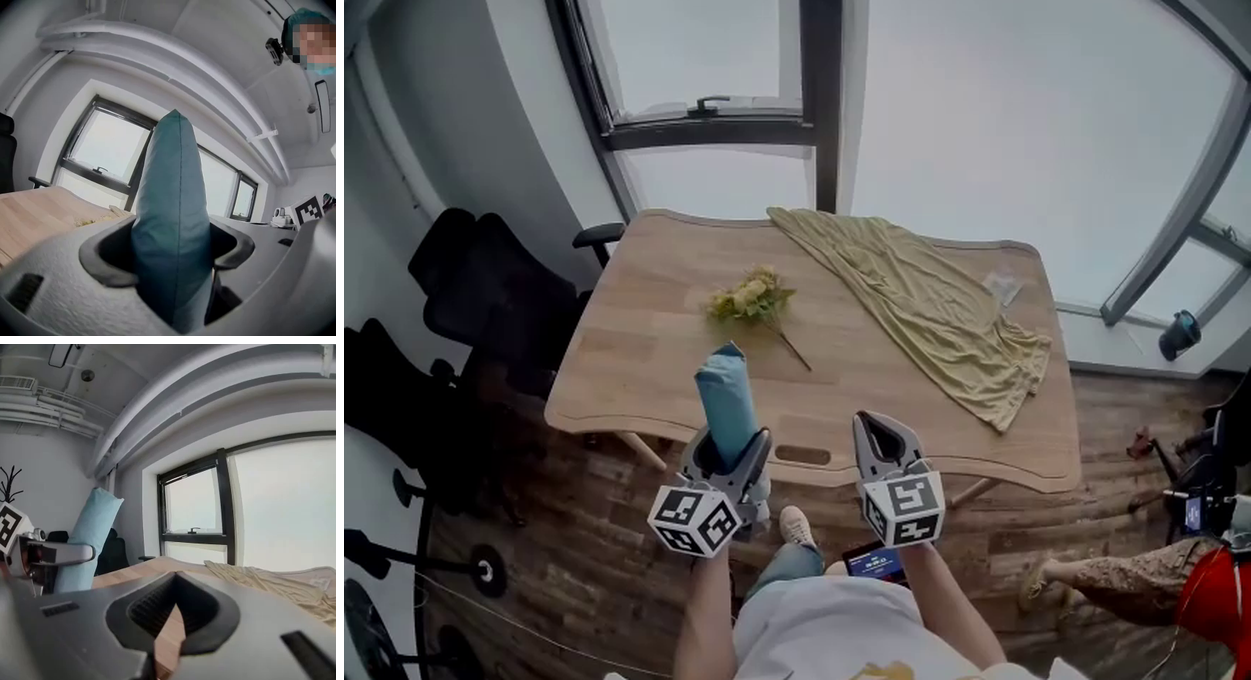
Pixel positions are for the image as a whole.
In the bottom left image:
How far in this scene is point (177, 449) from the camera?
1027 mm

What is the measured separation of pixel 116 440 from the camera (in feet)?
6.307

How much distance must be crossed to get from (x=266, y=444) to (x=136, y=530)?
5.716ft

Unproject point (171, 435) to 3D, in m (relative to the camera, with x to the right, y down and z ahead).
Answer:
(0.028, -0.853, 1.098)

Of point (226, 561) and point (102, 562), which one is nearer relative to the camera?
point (226, 561)

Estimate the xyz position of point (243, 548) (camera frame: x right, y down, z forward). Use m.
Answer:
(0.709, 0.349, 0.886)

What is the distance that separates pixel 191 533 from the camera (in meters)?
1.278

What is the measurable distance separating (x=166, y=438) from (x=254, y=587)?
150.2cm

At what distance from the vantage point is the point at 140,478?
144.8 centimetres

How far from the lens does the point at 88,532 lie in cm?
16.0

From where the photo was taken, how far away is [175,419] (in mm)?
896

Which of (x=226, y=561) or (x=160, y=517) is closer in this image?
(x=226, y=561)

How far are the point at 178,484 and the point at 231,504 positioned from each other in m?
0.753

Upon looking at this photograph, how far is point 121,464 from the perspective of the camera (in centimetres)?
167.7

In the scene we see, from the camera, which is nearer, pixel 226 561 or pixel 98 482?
pixel 226 561

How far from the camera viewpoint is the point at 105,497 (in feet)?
0.653

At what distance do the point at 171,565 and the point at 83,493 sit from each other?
197.6 centimetres
